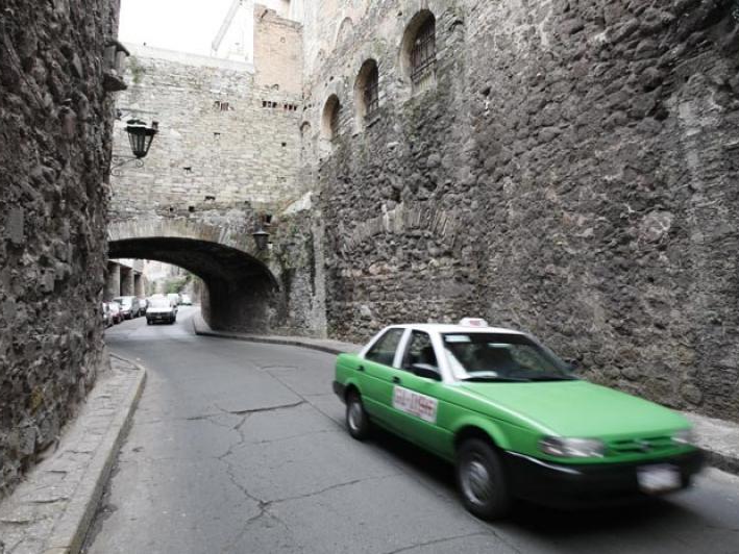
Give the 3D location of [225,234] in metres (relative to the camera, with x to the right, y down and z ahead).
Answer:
(-4.75, -1.39, 16.72)

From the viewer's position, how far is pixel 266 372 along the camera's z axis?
9596 millimetres

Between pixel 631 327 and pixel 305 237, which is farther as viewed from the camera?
pixel 305 237

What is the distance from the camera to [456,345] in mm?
4378

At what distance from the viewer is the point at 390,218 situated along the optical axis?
12.4 m

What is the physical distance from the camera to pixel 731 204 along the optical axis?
524 centimetres

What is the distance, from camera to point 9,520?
3039mm

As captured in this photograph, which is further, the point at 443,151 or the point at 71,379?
the point at 443,151

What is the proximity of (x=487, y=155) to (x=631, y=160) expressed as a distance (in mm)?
3215

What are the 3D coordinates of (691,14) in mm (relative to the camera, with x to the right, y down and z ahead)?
(3595, -2937, 5649)

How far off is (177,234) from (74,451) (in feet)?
41.6

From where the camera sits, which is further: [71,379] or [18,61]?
[71,379]

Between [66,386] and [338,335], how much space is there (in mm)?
9863

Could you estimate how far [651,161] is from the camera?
6.06m

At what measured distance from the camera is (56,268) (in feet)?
15.1

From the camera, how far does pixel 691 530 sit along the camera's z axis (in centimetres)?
321

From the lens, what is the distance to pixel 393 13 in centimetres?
1266

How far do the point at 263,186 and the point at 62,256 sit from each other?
13118 mm

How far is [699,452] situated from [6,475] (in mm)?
4564

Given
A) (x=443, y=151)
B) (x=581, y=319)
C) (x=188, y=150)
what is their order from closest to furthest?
1. (x=581, y=319)
2. (x=443, y=151)
3. (x=188, y=150)

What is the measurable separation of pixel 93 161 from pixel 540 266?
249 inches

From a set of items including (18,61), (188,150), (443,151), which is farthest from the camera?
(188,150)

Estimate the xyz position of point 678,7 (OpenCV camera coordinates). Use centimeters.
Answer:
(354, -309, 580)
